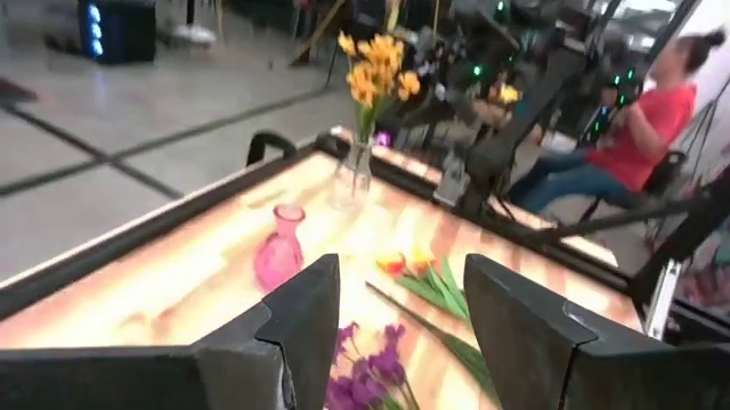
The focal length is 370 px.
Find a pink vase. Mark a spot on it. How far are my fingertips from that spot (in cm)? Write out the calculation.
Where the fingertips would meet: at (403, 273), depth ≈ 11.0 cm
Pink vase: at (280, 257), depth ≈ 43.6 cm
Ahead = object depth - fingertip depth = 43.6 - 11.0 = 32.6 cm
Right of the fingertips ≈ -11.5 cm
Down from the fingertips ≈ 3.9 cm
Total distance = √(ahead² + right² + down²) = √(32.6² + (-11.5)² + 3.9²) = 34.8 cm
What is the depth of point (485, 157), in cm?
72.2
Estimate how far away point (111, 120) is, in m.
2.297
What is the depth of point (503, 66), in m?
0.536
